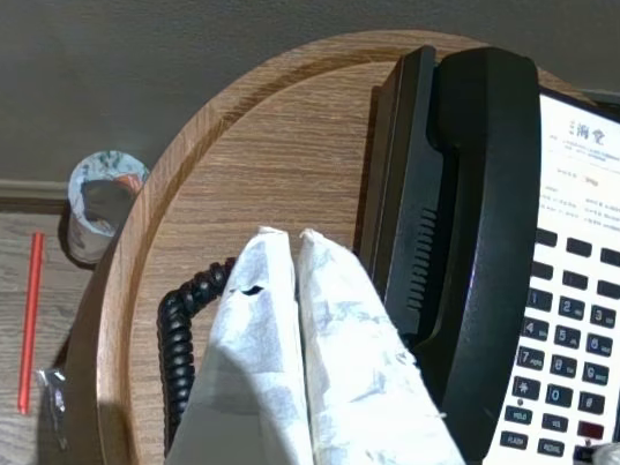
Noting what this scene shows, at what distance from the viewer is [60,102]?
2.309ft

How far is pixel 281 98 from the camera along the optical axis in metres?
0.435

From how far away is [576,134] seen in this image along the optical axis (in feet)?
1.399

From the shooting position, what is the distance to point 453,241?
356 mm

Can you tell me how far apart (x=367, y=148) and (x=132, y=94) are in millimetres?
334

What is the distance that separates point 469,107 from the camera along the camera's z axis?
377mm

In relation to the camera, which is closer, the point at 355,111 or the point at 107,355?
the point at 107,355

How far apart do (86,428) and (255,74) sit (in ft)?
0.708

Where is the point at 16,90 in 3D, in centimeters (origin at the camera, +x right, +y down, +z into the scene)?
(-27.2, -13.2, 67.4)

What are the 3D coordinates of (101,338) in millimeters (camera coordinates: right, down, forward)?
(-99, 50, 343)

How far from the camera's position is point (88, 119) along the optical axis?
74.6 centimetres

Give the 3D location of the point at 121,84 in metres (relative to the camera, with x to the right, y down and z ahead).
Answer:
(-0.174, -0.137, 0.684)

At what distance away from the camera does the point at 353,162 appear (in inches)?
17.28

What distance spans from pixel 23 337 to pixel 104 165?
0.872 feet

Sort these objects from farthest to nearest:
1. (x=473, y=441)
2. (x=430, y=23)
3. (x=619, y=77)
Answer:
(x=619, y=77), (x=430, y=23), (x=473, y=441)

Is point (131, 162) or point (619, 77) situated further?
point (131, 162)

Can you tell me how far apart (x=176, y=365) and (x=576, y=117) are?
25.5 centimetres

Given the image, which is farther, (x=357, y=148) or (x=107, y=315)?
(x=357, y=148)

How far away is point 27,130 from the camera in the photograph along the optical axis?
0.755m

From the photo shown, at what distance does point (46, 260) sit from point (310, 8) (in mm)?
560

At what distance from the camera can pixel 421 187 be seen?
382mm

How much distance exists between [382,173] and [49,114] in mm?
449

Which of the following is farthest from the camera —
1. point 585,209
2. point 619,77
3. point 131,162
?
point 131,162
